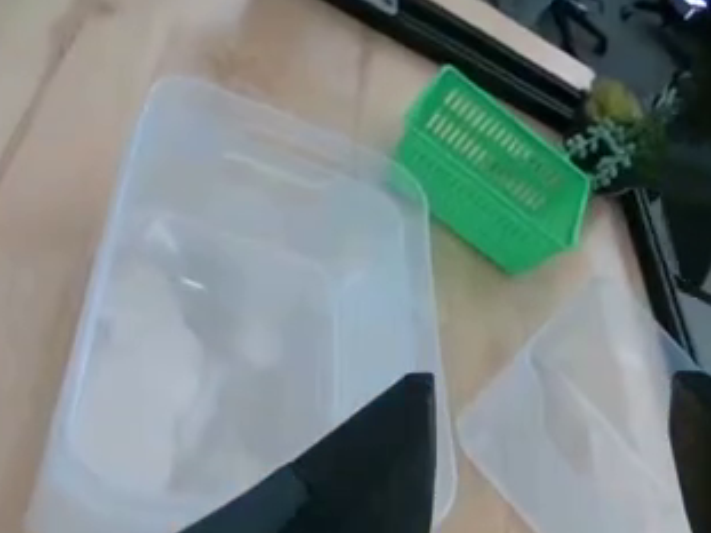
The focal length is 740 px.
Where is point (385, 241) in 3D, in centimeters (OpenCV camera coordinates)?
(1.8, -1.4, 41.1)

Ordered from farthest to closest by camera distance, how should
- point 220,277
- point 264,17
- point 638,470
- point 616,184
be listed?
point 616,184 → point 264,17 → point 638,470 → point 220,277

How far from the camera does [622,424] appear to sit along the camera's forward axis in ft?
1.641

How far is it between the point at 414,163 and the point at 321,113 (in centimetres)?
8.1

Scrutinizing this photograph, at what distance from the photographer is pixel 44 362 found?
33.9 centimetres

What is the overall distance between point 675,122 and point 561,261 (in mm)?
253

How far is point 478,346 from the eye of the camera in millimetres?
479

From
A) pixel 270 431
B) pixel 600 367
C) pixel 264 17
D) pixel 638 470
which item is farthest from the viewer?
pixel 264 17

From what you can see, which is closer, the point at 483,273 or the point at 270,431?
the point at 270,431

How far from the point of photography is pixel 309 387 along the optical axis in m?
0.394

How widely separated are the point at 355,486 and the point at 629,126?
62.8cm

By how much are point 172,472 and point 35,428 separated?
0.056m

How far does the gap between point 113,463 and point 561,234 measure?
0.340m

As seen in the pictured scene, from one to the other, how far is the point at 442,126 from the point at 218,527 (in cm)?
54.5

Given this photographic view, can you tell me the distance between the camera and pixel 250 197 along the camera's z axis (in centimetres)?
38.9

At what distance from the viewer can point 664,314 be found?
0.605 metres

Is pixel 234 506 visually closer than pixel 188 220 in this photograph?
Yes

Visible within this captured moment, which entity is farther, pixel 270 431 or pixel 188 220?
pixel 188 220

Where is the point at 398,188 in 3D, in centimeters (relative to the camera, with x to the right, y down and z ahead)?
(2.5, -4.2, 40.8)

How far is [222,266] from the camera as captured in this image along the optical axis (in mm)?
414

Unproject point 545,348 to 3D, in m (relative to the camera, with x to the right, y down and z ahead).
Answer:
(0.134, 0.058, 0.509)

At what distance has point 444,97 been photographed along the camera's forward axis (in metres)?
0.571

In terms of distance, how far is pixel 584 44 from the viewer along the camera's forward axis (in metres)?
3.108
